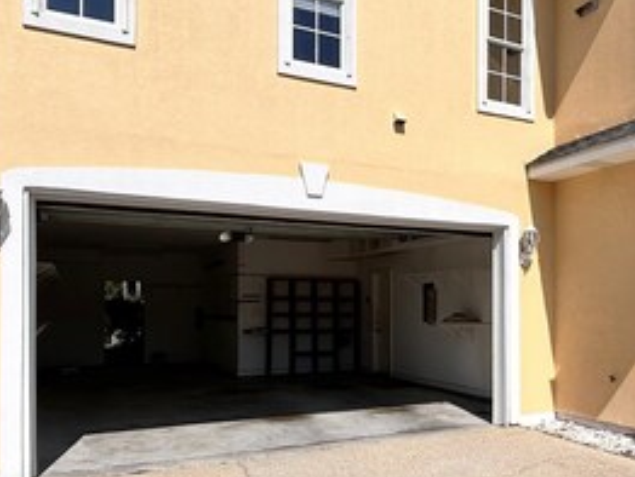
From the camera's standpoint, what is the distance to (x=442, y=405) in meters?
10.8

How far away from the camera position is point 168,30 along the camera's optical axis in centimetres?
774

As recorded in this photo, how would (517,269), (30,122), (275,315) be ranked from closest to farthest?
(30,122) < (517,269) < (275,315)

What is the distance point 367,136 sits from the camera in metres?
8.46

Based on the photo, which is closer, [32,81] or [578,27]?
[32,81]

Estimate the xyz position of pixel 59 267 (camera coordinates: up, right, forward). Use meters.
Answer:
(-0.90, -6.50, 18.83)

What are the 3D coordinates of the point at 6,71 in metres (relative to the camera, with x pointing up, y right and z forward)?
(1.54, -2.85, 7.16)

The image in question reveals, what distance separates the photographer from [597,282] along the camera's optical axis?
8.38 meters

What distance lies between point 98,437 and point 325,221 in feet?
13.5

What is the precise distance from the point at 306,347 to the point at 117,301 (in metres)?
8.96

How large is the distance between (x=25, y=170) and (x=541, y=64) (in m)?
6.95

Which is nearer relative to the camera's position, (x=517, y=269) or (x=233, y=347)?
(x=517, y=269)

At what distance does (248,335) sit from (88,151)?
8579 millimetres

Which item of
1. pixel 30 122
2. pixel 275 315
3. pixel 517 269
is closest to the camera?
pixel 30 122

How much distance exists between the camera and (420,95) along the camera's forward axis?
8802mm

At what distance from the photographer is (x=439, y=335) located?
42.5 feet

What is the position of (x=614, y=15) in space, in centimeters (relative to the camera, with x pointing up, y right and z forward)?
(305, 412, 868)

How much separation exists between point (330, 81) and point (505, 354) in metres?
4.38

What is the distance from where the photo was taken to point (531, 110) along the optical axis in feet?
31.2

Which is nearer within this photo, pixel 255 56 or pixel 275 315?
pixel 255 56

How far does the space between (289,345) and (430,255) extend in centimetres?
432

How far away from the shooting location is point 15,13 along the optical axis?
23.8 feet

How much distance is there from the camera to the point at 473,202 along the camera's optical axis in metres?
8.95
